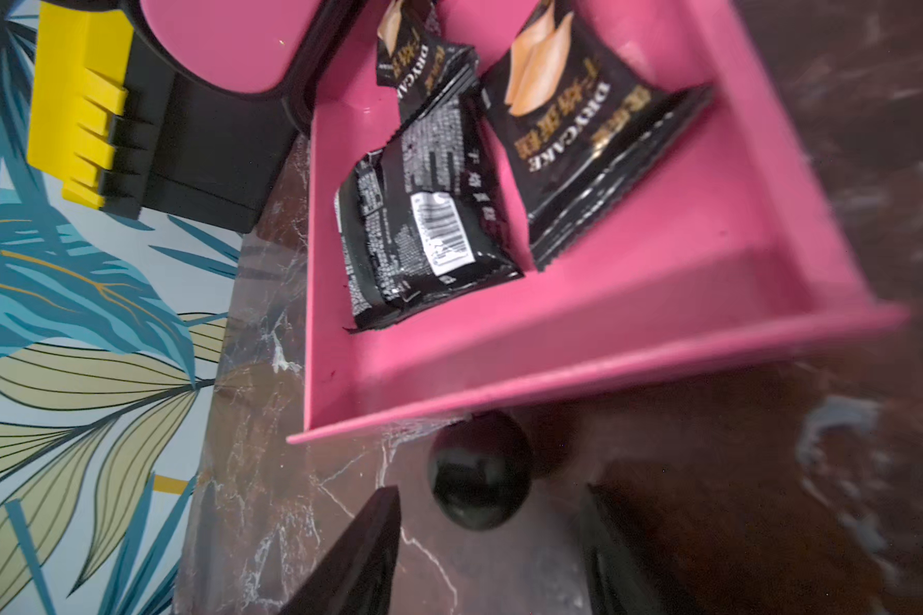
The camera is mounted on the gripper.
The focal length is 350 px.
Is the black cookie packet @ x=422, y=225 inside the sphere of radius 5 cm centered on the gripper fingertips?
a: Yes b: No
b

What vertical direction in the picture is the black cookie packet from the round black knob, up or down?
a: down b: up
b

